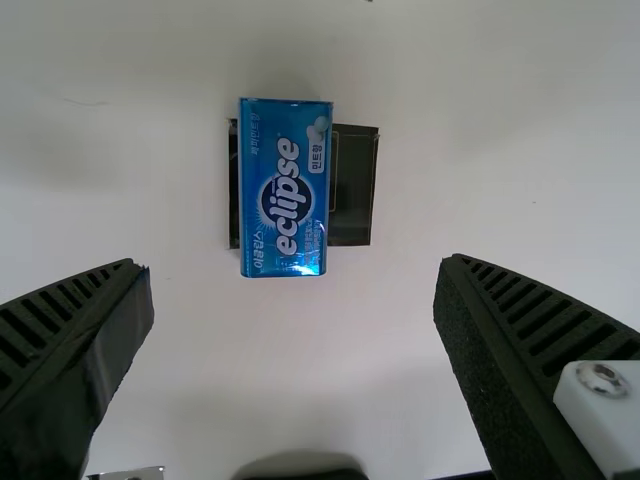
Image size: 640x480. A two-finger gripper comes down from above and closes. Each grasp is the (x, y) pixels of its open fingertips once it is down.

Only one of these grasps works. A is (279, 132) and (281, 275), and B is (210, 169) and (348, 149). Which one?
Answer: B

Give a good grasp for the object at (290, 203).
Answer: [[213, 187], [343, 188]]

